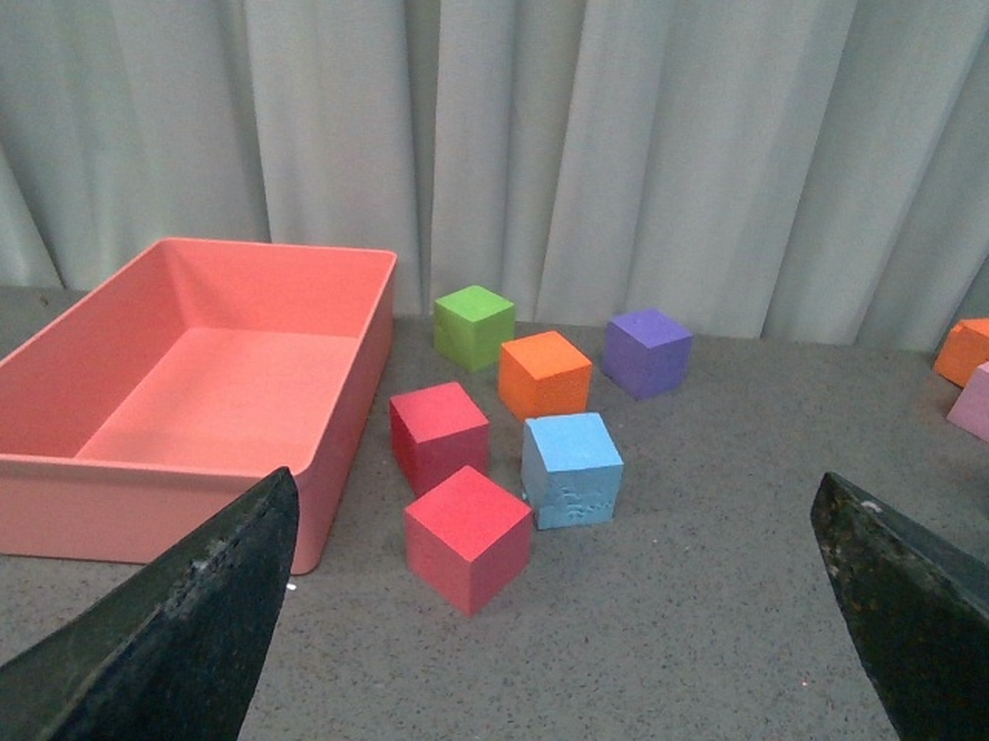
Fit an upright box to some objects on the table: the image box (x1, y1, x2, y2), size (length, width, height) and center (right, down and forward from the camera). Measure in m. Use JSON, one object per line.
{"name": "pink cube", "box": [405, 466, 532, 618], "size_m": [0.062, 0.060, 0.059], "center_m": [-0.017, 0.117, 0.405]}

